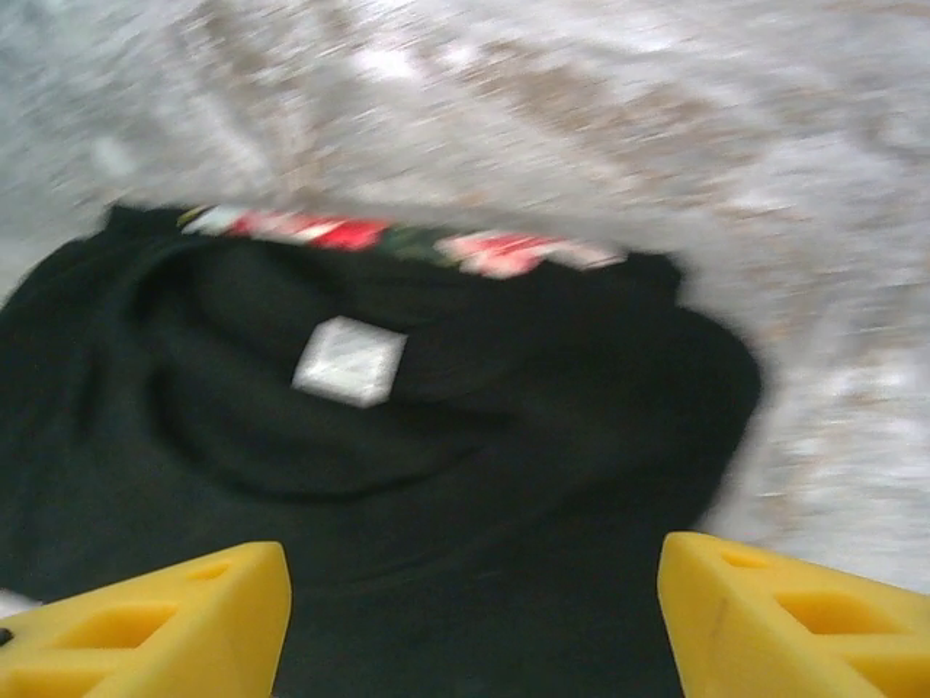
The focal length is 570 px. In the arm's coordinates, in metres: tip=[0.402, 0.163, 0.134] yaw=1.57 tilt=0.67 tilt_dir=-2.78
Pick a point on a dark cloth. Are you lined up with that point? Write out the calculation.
Dark cloth: at (470, 524)
Where the gripper would land if lowered vertically: (547, 511)
Error right in the picture: about -0.023 m
Error up in the picture: about -0.003 m
Picture right, in the arm's axes = (cos(yaw), sin(yaw)) = (cos(1.57), sin(1.57)) = (0.001, 1.000)
Picture up, in the arm's axes = (-sin(yaw), cos(yaw)) = (-1.000, 0.001)
Move = error right * picture right + error up * picture up = -0.023 * (0.001, 1.000) + (-0.003) * (-1.000, 0.001) = (0.003, -0.023) m
Goal = tip + move = (0.402, 0.163) + (0.003, -0.023) = (0.405, 0.140) m
Distance to move = sqrt(0.003^2 + (-0.023)^2) = 0.023 m
Lined up (within 0.02 m)? 0.023 >= 0.02, so no
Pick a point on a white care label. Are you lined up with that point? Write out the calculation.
White care label: at (350, 359)
Where the gripper would land if lowered vertically: (547, 511)
Error right in the picture: about -0.064 m
Error up in the picture: about 0.050 m
Picture right, in the arm's axes = (cos(yaw), sin(yaw)) = (cos(1.57), sin(1.57)) = (0.001, 1.000)
Picture up, in the arm's axes = (-sin(yaw), cos(yaw)) = (-1.000, 0.001)
Move = error right * picture right + error up * picture up = -0.064 * (0.001, 1.000) + 0.050 * (-1.000, 0.001) = (-0.050, -0.064) m
Goal = tip + move = (0.402, 0.163) + (-0.050, -0.064) = (0.352, 0.099) m
Distance to move = sqrt((-0.050)^2 + (-0.064)^2) = 0.081 m
Lined up (within 0.02 m)? 0.081 >= 0.02, so no
